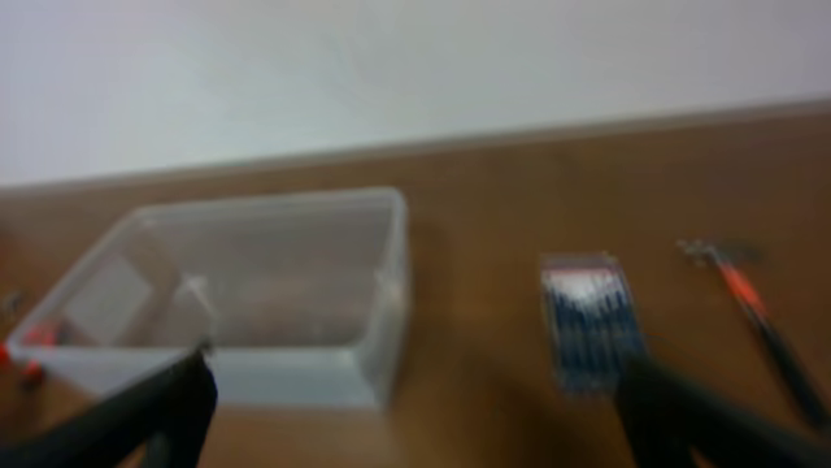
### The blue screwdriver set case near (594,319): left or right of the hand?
Right.

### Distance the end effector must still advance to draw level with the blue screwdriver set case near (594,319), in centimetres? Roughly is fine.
Approx. 23 cm.

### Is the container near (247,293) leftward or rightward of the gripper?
Left.

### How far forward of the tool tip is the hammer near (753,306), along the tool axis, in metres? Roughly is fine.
Approx. 0.22 m.

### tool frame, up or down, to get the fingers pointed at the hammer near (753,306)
Down.

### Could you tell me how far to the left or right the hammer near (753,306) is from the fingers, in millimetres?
285 mm to the right.

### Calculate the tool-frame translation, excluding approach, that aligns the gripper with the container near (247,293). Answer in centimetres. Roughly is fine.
19 cm to the left, 19 cm down.

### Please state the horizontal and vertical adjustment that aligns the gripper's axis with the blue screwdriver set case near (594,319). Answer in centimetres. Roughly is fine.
16 cm to the right, 15 cm down.

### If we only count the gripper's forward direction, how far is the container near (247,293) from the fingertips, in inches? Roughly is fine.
Approx. 13 in.

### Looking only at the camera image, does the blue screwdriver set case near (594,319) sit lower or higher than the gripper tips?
Higher.

